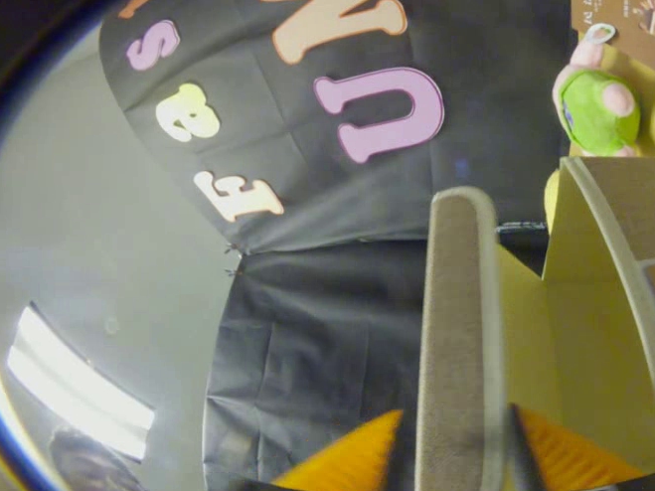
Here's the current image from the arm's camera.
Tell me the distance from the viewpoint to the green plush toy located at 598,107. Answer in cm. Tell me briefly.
24.1 cm.

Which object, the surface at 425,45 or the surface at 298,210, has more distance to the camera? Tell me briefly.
Probably the surface at 298,210.

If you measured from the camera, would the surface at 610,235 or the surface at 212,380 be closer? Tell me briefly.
The surface at 610,235.

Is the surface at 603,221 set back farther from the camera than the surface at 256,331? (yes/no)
No.

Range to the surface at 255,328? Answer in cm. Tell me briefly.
Depth: 126.4 cm.

